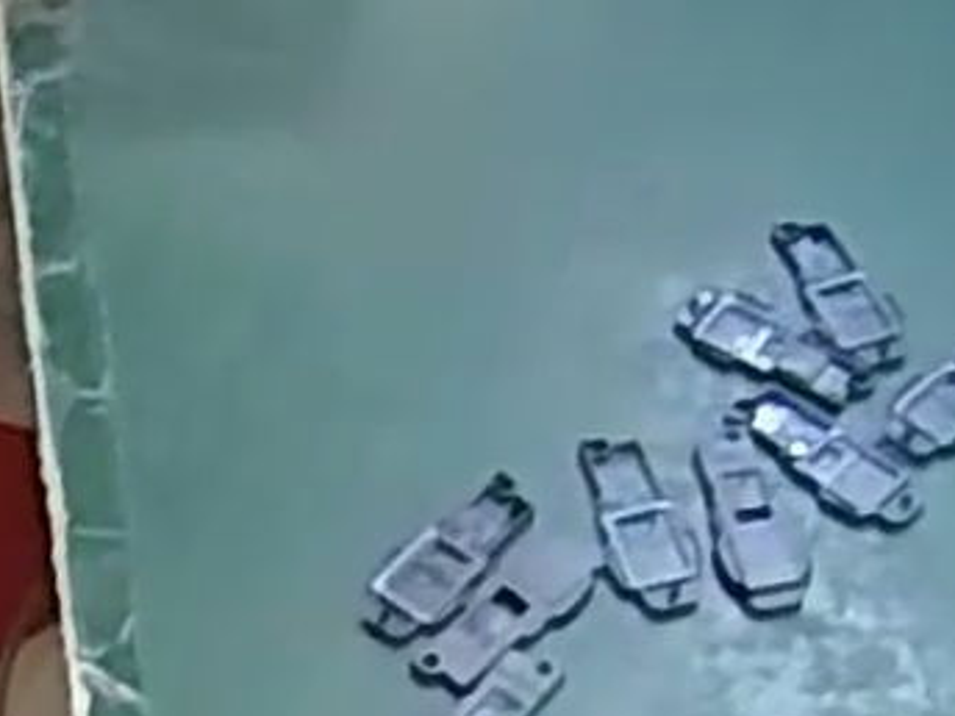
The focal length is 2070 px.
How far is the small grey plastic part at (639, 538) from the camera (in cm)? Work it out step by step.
Edge pixels: (623, 440), (666, 616)
Physical span ≈ 3.3 cm
Span in pixels = √((666 - 623)² + (616 - 440)²) = 181 px
Depth = focal length × physical span / span in pixels = 2070 × 3.3 / 181 = 37.7 cm
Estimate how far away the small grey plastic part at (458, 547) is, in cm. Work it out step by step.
Edge pixels: (368, 632), (516, 484)
Physical span ≈ 3.8 cm
Span in pixels = √((516 - 368)² + (632 - 484)²) = 209 px
Depth = focal length × physical span / span in pixels = 2070 × 3.8 / 209 = 37.6 cm
